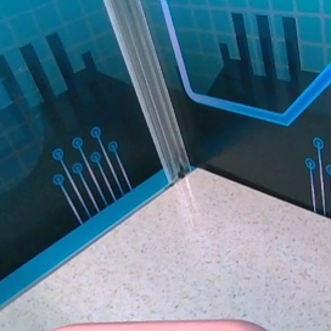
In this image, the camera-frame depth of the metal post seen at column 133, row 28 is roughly 809 mm.
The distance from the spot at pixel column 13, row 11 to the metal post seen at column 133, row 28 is 183 mm.
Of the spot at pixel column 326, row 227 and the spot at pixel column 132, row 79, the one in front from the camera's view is the spot at pixel column 326, row 227.
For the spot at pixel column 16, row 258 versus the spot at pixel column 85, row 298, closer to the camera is the spot at pixel column 85, row 298.
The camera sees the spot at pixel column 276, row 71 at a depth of 627 mm.
